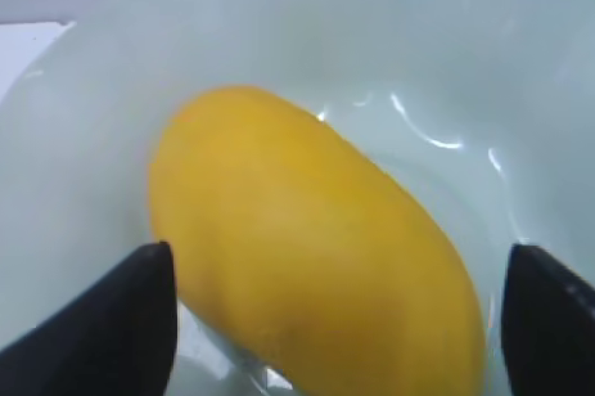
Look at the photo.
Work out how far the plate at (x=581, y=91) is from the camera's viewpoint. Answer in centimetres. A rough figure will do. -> 23 centimetres
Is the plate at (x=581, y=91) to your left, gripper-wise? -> No
